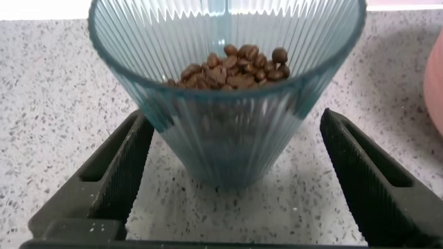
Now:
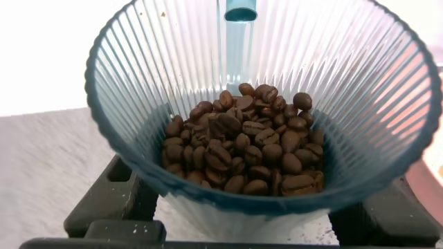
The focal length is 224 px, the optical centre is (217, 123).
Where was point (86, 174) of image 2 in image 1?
[10, 99]
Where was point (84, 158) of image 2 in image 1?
[10, 79]
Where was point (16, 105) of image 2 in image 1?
out of view
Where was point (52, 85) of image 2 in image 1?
out of view
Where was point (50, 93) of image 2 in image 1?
out of view
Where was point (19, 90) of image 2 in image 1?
out of view
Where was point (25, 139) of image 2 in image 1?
out of view
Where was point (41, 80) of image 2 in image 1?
out of view
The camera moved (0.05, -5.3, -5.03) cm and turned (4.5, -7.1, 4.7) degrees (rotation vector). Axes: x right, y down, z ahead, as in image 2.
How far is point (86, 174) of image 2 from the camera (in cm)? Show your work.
Match in image 1: (10, 99)
Lens distortion: small
Without the rotation = (10, 99) rotated by (-4.5, 7.1, -4.7) degrees = (56, 132)
Disparity in y = 132 - 174 = -42 px
Pixels from centre = 132 - 123 = 9 px
Depth = (focal length · move down - pixels from centre · move ahead) / disparity = (224 · (-5.3) - 9 · (-5.03)) / (-42) = (-1187.2 - (-45.27)) / (-42) = -1141.93 / (-42) = 27.2 cm
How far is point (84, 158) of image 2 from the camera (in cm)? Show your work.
Match in image 1: (10, 79)
Lens distortion: small
Without the rotation = (10, 79) rotated by (-4.5, 7.1, -4.7) degrees = (56, 115)
Disparity in y = 115 - 158 = -43 px
Pixels from centre = 115 - 123 = -8 px
Depth = (focal length · move down - pixels from centre · move ahead) / disparity = (224 · (-5.3) - (-8) · (-5.03)) / (-43) = (-1187.2 - 40.24) / (-43) = -1227.44 / (-43) = 28.5 cm
